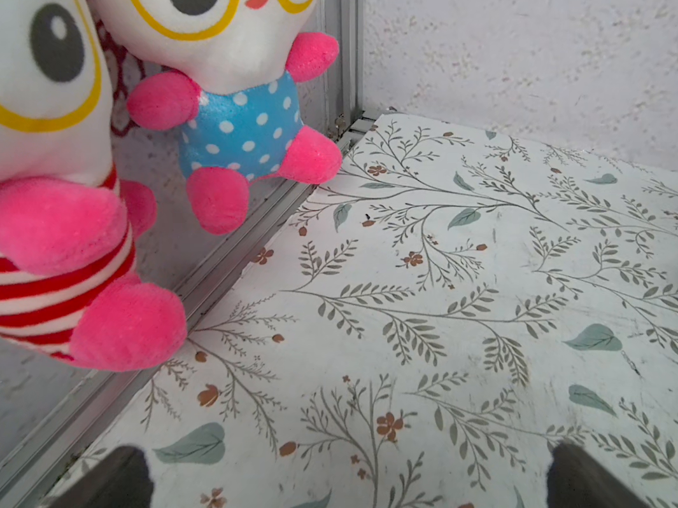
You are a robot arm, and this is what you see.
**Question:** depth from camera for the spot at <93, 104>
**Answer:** Looks like 13.5 cm.

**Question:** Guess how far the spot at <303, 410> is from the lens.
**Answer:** The camera is 22.0 cm from the spot at <303, 410>.

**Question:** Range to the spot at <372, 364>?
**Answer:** Roughly 23.5 cm.

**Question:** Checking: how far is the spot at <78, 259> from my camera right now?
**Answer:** That's 14.9 cm.

